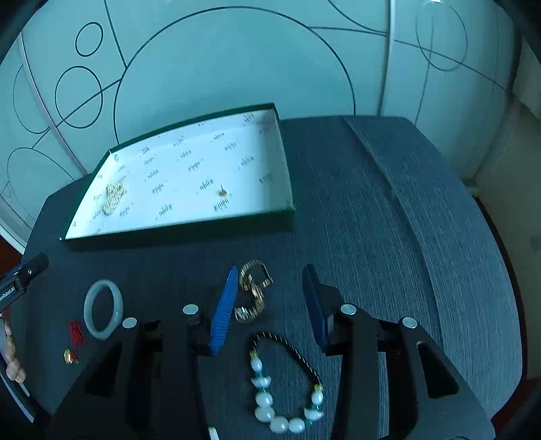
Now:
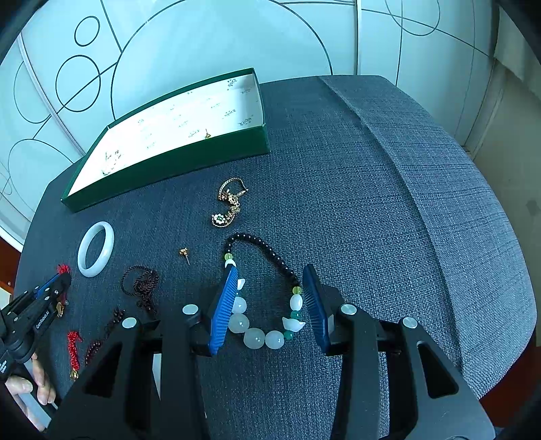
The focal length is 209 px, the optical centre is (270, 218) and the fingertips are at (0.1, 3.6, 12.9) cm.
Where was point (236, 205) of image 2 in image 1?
[260, 299]
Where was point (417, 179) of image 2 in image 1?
[439, 265]
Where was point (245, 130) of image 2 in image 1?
[271, 212]
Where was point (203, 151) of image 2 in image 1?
[221, 226]
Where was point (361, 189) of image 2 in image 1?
[387, 282]
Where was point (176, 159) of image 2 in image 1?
[189, 231]
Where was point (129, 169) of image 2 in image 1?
[134, 232]
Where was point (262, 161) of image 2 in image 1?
[287, 241]
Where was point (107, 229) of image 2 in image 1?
[113, 292]
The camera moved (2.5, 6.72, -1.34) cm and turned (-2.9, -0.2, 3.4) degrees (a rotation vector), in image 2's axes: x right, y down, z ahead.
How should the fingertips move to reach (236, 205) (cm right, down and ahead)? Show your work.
Same point in image 1: (260, 299)
Lens distortion: small
With the camera's turn undone = (260, 299) rotated by (2.9, 0.2, -3.4) degrees = (265, 287)
Shift in y = 287 - 205 = 82 px
Pixels from centre = 287 - 218 = 69 px
Depth = (focal length * move down - pixels from centre * move ahead) / shift = (209 * 6.72 - 69 * (-1.34)) / 82 = (1404.48 - (-92.46)) / 82 = 1496.94 / 82 = 18.3 cm
Right of the camera = (x - centre x) * depth / focal length = (236 - 270) * 18.3 / 209 = -3.0 cm
Down from the camera = (y - centre y) * depth / focal length = (205 - 218) * 18.3 / 209 = -1.1 cm
Offset = (right, down, depth) - fingertips = (-3.0, -1.1, 18.3) - (0.1, 3.6, 12.9) = (-3.1, -4.7, 5.4) cm
Between the fingers? no
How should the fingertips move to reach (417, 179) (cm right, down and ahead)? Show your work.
Same point in image 1: (439, 265)
Lens distortion: too large to triangulate
Estimated depth ≈ 16.6 cm
Right of the camera ≈ 14.6 cm
Down from the camera ≈ -3.8 cm
Offset = (right, down, depth) - fingertips = (14.6, -3.8, 16.6) - (0.1, 3.6, 12.9) = (14.5, -7.4, 3.7) cm
Between the fingers? no
